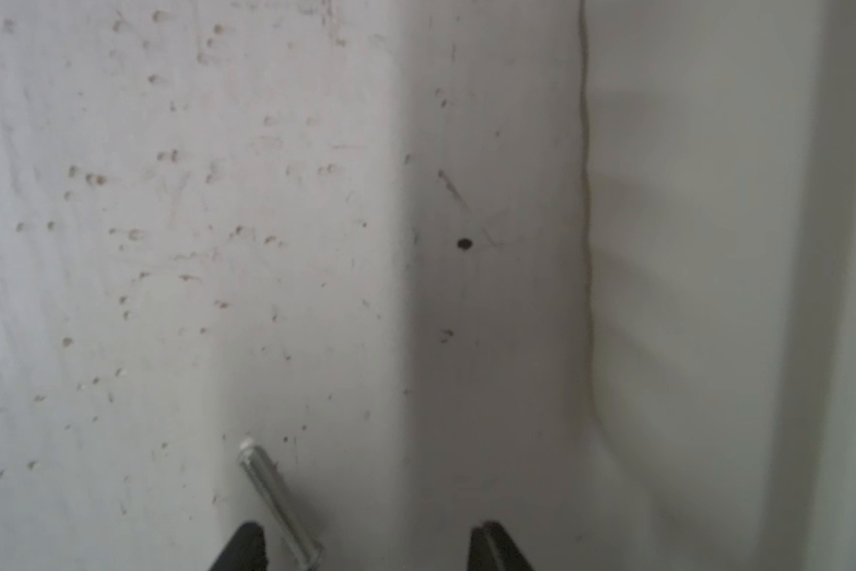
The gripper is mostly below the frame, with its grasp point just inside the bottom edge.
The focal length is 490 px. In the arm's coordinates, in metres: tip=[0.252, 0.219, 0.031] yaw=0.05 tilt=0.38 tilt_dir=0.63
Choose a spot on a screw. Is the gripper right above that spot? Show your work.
Screw: at (255, 461)
Going straight down, the gripper lands at: (337, 471)
Error right in the image ≈ -0.019 m
Error up in the image ≈ 0.007 m
Image right, in the arm's axes = (cos(yaw), sin(yaw)) = (cos(0.05), sin(0.05)) = (0.999, 0.050)
Image up, in the arm's axes = (-sin(yaw), cos(yaw)) = (-0.050, 0.999)
Move = error right × image right + error up × image up = -0.019 × (0.999, 0.050) + 0.007 × (-0.050, 0.999) = (-0.019, 0.006) m
Goal = tip + move = (0.252, 0.219) + (-0.019, 0.006) = (0.233, 0.225) m
Distance to move = √((-0.019)² + 0.006²) = 0.01992 m
Lined up (within 0.02 m)? 0.01992 < 0.02, so yes
